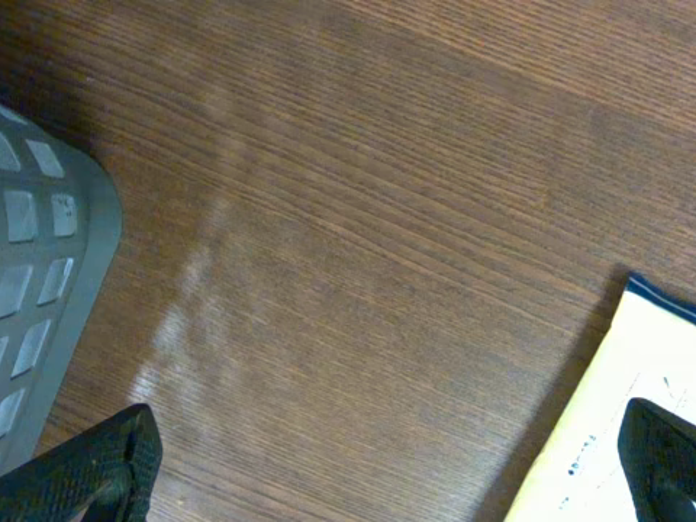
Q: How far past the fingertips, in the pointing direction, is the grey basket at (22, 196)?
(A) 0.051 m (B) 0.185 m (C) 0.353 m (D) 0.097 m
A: D
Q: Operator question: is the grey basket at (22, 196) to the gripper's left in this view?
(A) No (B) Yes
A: B
